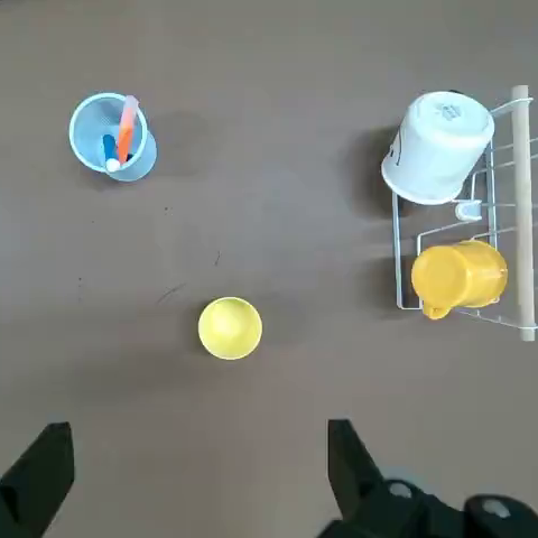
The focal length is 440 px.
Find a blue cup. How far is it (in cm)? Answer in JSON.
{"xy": [95, 118], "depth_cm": 52.4}
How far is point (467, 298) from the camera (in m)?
0.445
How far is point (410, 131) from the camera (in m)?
0.444
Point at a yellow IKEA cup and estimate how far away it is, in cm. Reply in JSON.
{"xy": [464, 274], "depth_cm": 43.3}
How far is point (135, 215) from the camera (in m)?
0.596
